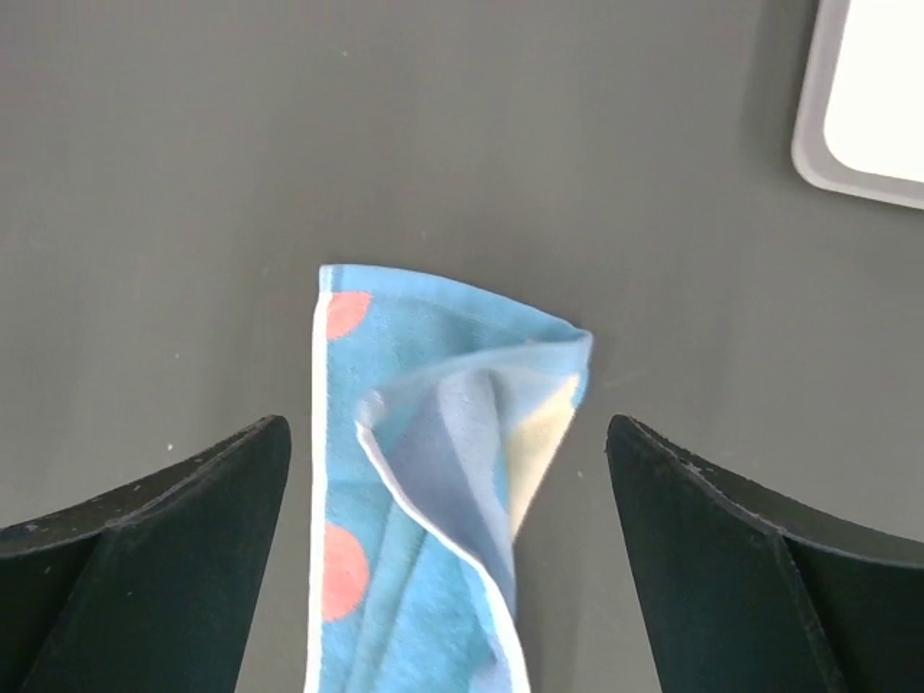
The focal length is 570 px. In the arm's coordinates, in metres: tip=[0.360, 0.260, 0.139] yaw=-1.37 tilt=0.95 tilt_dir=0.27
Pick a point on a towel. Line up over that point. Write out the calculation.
Towel: pixel (448, 390)
Spot straight below the gripper: (469, 415)
Offset right in the image ≈ -0.009 m
Offset up in the image ≈ 0.010 m
Image right, in the arm's axes = (cos(yaw), sin(yaw)) = (cos(-1.37), sin(-1.37)) = (0.199, -0.980)
Image up, in the arm's axes = (-sin(yaw), cos(yaw)) = (0.980, 0.199)
Move = offset right × image right + offset up × image up = -0.009 × (0.199, -0.980) + 0.010 × (0.980, 0.199) = (0.008, 0.011) m
Target = tip + move = (0.360, 0.260) + (0.008, 0.011) = (0.368, 0.271) m
Distance to move = √(0.008² + 0.011²) = 0.014 m
Lined up before moving (within 0.02 m)? 0.014 < 0.02, so yes
